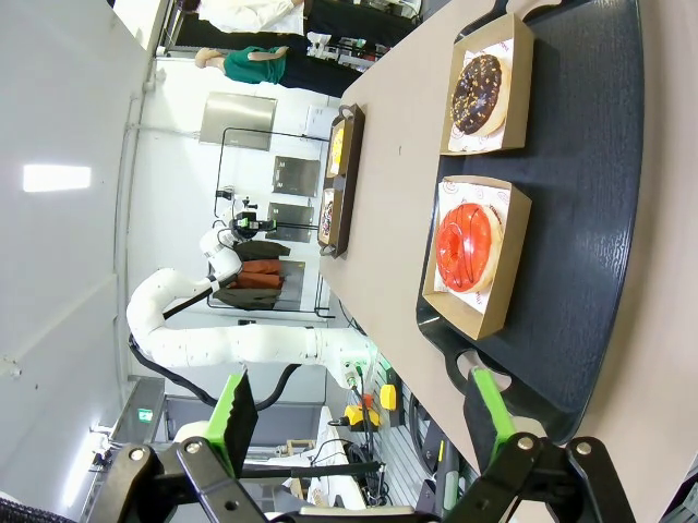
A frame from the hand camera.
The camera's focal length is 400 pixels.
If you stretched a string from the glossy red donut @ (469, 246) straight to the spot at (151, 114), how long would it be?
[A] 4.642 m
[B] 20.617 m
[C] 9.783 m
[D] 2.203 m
A
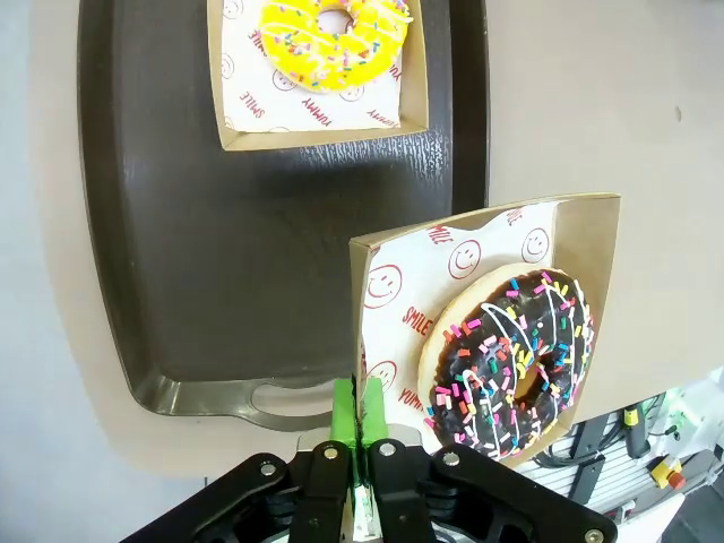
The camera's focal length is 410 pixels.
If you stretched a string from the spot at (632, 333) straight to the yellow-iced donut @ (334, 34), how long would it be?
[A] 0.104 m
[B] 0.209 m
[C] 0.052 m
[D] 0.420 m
D
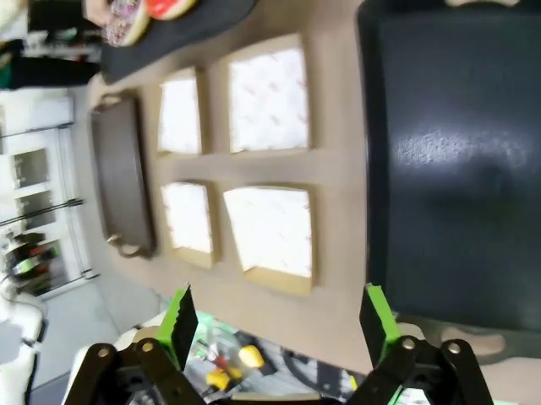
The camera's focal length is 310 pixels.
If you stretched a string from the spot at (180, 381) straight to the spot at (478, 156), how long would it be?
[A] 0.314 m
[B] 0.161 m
A
